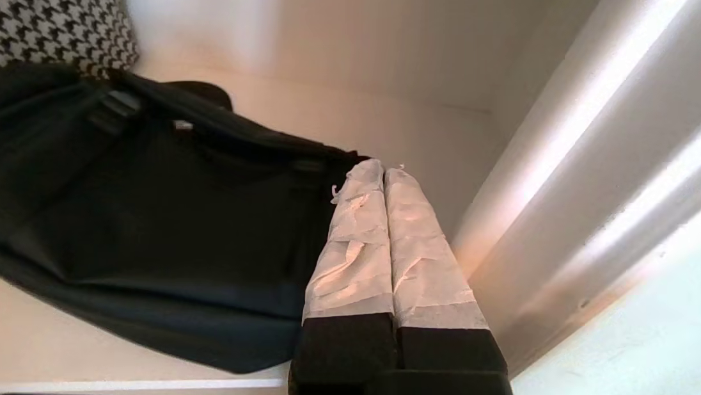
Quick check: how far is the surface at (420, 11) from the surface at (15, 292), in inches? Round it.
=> I get 24 in.
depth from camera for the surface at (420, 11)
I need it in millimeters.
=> It's roughly 633 mm from the lens.
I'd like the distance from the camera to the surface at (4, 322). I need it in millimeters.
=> 331 mm or so.
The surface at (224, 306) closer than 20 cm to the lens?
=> No.
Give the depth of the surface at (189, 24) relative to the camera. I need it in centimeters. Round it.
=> Looks like 60 cm.
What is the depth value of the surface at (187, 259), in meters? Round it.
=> The depth is 0.30 m.
